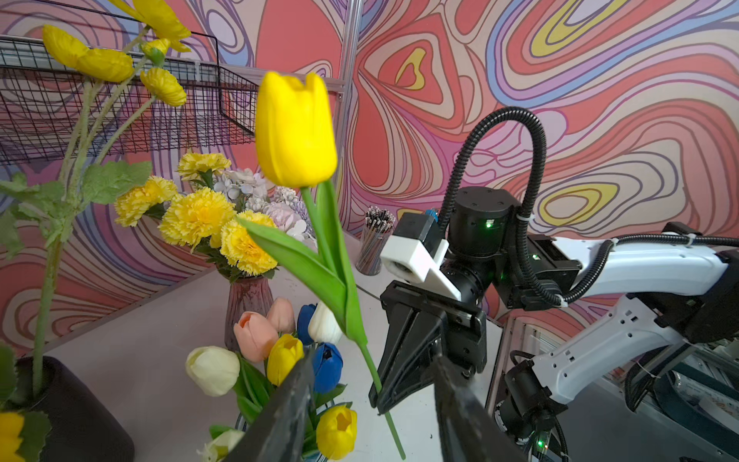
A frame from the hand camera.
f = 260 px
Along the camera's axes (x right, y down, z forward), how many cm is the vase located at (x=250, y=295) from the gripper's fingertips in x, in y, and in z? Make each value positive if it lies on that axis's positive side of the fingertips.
(-21.2, 6.3, 35.7)
